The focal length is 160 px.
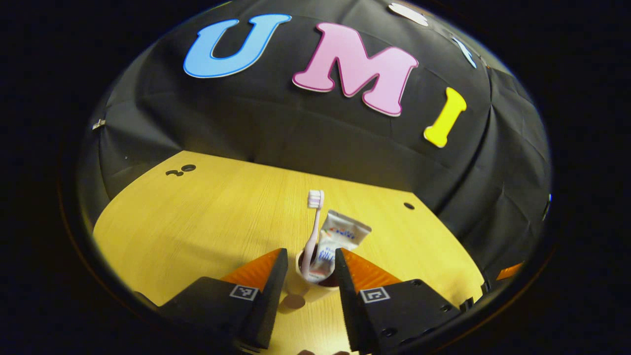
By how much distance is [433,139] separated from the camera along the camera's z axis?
47.3 centimetres

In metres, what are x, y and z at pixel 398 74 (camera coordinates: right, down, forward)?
(0.258, -0.376, 0.330)

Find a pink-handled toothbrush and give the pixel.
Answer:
[313, 231]

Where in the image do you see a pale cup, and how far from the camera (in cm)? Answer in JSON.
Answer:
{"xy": [315, 286], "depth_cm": 12.8}

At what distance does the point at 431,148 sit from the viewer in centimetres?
49.8

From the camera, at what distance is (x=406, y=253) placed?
31.1 cm

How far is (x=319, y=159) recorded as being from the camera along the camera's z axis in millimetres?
538

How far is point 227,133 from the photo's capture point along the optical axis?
17.96 inches

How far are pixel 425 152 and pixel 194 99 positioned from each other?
88.3cm

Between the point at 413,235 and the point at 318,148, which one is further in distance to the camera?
the point at 318,148

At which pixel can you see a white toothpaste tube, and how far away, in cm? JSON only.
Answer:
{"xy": [337, 241], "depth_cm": 15.2}

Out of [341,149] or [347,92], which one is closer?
[347,92]

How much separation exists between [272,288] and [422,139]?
0.64 m

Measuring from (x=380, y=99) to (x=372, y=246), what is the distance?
46.3cm

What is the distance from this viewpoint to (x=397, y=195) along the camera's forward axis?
62.0cm

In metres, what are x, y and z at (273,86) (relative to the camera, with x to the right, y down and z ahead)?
(-0.116, -0.304, 0.361)

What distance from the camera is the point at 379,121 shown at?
0.44 m

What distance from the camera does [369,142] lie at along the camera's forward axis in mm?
491

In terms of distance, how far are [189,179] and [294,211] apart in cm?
32.8
